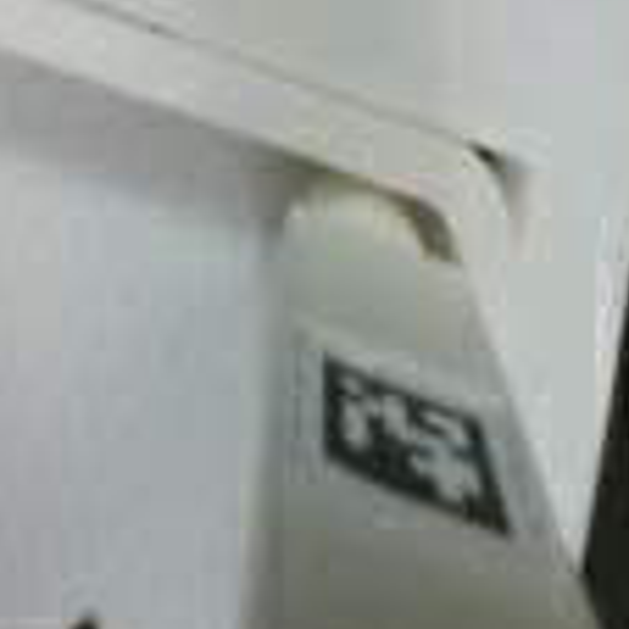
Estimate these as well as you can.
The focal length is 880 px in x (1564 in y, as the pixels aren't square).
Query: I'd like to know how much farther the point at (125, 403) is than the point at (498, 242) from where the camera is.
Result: 2.9 centimetres
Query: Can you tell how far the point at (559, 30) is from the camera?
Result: 14.9 centimetres
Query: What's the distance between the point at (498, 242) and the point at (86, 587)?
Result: 9.6 centimetres
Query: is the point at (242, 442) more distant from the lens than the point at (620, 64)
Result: Yes
